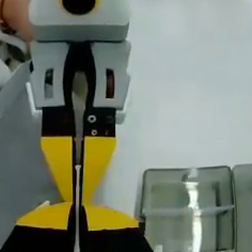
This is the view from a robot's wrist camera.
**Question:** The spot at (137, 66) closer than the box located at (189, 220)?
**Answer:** no

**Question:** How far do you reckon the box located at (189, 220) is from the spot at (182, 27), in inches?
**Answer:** 17.2 in

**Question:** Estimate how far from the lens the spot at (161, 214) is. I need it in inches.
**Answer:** 11.2 in

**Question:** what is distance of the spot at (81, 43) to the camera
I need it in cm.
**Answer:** 17.3 cm

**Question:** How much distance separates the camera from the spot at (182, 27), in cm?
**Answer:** 51.3 cm

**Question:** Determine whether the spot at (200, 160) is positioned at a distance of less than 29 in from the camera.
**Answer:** yes

